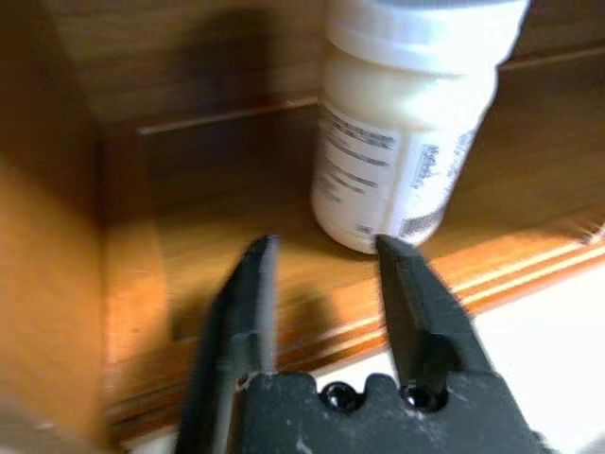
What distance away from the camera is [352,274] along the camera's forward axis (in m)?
0.150

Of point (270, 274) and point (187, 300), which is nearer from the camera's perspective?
point (270, 274)

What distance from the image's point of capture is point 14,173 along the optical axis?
0.100 meters

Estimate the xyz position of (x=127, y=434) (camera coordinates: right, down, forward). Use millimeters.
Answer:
(-52, 61, 109)

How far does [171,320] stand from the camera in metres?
0.135

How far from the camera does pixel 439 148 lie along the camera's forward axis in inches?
4.61

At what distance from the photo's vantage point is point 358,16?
0.098 metres

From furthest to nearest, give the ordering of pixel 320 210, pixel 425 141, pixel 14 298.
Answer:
pixel 320 210, pixel 425 141, pixel 14 298

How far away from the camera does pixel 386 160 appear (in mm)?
120

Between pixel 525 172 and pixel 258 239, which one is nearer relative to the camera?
pixel 258 239

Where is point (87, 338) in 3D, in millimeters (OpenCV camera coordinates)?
(-69, 35, 119)

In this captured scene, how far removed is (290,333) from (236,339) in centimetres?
6.1

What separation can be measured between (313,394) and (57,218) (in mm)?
105

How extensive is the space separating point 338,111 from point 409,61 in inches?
1.09

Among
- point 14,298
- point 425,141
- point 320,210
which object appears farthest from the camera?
point 320,210

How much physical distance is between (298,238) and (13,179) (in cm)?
10.0

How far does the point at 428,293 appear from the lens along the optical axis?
0.279 ft

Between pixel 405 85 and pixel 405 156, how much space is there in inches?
0.90

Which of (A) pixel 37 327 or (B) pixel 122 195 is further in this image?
(B) pixel 122 195

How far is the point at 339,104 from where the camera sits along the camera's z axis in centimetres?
11.7

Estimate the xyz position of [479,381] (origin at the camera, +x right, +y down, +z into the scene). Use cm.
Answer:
(3.0, 2.6, 6.4)

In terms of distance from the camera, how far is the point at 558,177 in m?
0.195
